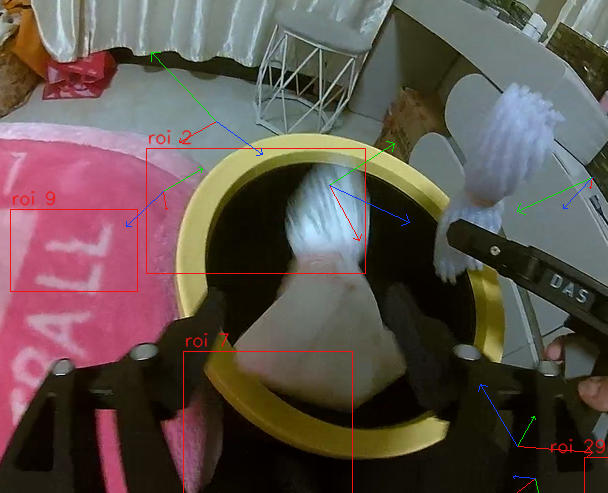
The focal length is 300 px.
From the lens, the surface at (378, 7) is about eight hundred eighty-seven millimetres away.
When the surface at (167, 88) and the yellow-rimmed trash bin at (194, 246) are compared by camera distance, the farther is the surface at (167, 88).
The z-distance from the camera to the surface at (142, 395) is fifty-nine millimetres.
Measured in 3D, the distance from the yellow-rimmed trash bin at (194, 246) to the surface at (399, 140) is one thousand thirty-four millimetres.
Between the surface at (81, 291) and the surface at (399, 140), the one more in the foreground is the surface at (81, 291).
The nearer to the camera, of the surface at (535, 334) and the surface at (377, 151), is the surface at (377, 151).
